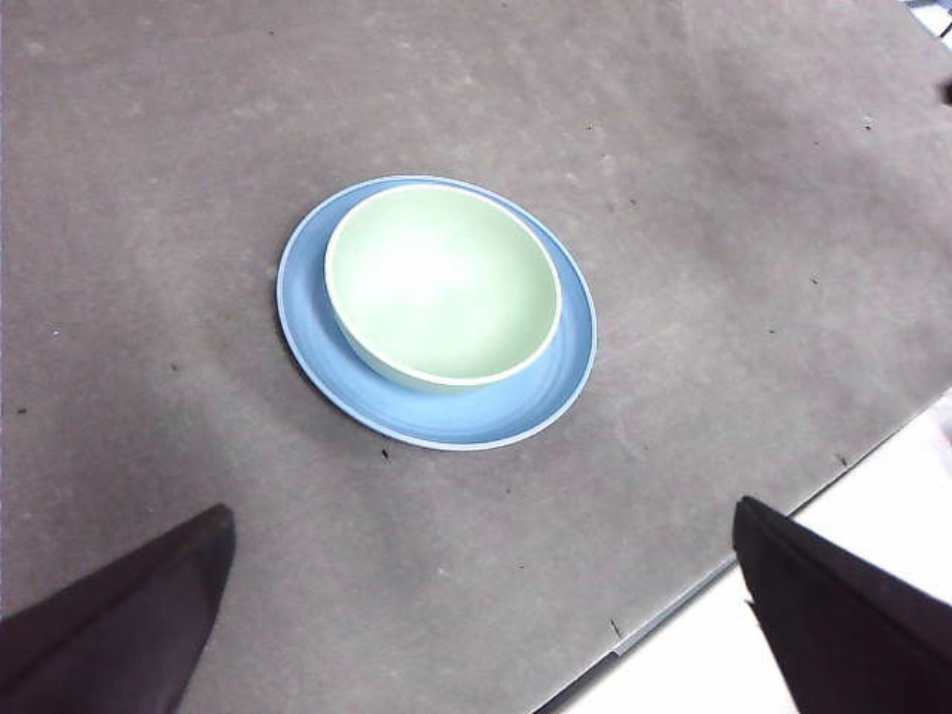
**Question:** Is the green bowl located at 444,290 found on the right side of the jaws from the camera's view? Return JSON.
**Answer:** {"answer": false}

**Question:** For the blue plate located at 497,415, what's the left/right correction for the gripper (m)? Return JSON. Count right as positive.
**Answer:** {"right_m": 0.005}

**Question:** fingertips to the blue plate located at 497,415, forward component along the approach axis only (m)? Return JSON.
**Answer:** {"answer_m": 0.264}

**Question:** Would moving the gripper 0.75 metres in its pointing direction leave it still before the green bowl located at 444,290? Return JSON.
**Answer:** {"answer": false}

